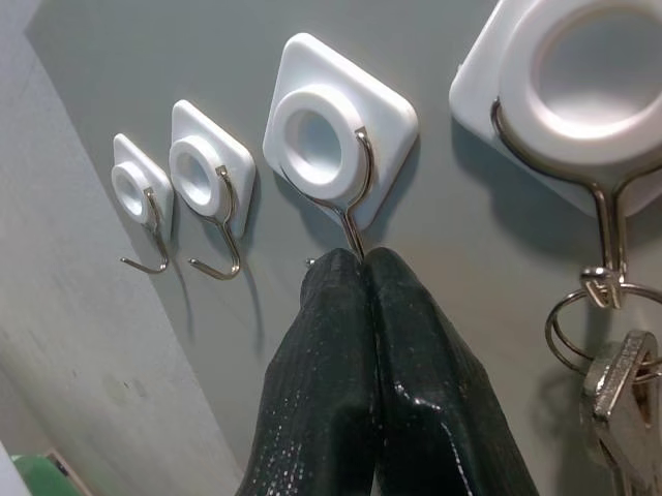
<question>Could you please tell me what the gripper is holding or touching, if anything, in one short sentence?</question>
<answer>The gripper's black fingertips appear to be at the metal end of the third white hook from the left.</answer>
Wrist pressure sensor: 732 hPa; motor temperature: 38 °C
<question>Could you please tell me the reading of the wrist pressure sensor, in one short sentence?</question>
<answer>The wrist pressure sensor reads 732 hPa.</answer>
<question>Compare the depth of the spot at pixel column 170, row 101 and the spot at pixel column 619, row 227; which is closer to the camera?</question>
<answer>the spot at pixel column 619, row 227</answer>
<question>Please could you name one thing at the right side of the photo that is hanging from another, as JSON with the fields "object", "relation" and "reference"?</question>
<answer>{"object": "keys on a metal ring", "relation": "hanging from", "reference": "rightmost white hook"}</answer>
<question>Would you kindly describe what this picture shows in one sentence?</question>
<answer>Four white hooks with metal wire hangers are mounted in a row on a grey surface, with keys hanging from the rightmost one and two black gripper fingers reaching up to the one beside it.</answer>
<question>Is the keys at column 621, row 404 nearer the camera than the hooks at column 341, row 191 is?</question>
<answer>yes</answer>
